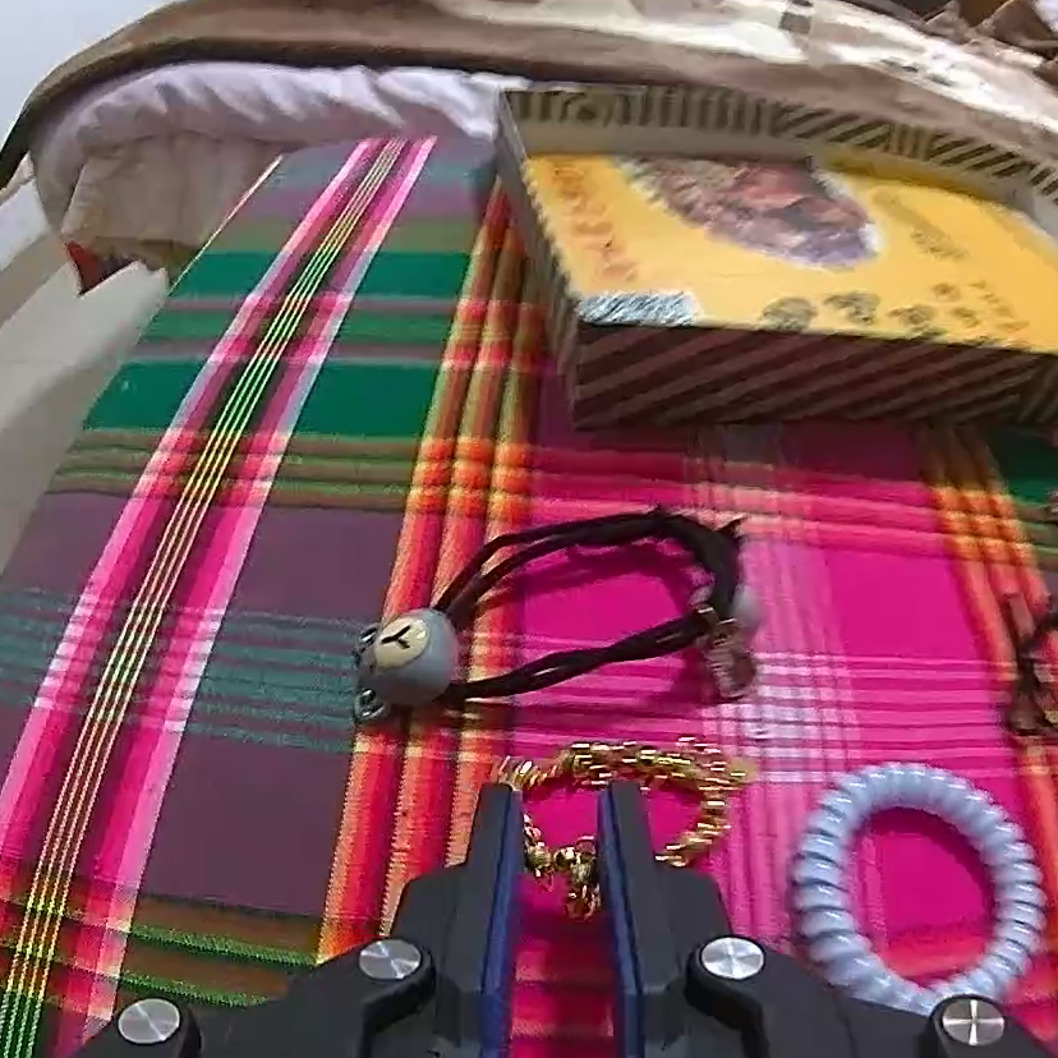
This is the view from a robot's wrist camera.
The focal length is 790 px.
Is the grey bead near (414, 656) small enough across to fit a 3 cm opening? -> Yes
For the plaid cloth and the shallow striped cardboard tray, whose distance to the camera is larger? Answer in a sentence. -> Given the plaid cloth and the shallow striped cardboard tray, the farther one from the lens is the shallow striped cardboard tray.
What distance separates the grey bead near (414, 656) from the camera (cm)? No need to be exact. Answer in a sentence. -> Seen from the camera, the grey bead near (414, 656) lies at a depth of 15 cm.
